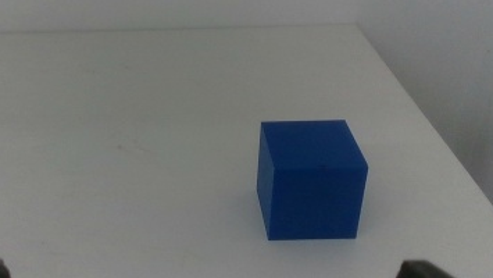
Q1. Can I get the width of the blue cube?
A1. I'd estimate 64 mm.

Q2. Give me the range from the camera to the blue cube.
A2. It's roughly 341 mm from the lens.

